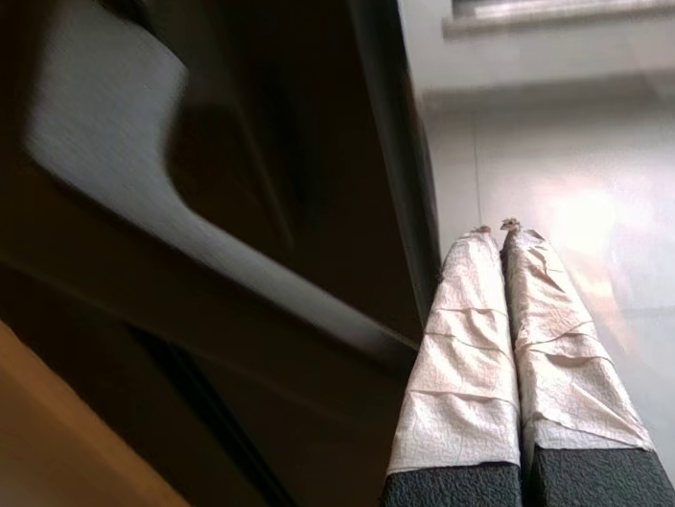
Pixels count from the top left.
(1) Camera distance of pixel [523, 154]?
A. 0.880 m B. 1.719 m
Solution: B
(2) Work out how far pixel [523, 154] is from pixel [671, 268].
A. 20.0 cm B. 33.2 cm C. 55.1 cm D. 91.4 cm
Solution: C
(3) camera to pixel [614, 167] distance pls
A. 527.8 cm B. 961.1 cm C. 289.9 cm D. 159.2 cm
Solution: D
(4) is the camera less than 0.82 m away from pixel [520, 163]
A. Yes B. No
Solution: B
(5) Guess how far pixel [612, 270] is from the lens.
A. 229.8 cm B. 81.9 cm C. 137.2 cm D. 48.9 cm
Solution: C
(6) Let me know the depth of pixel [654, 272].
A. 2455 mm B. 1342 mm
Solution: B
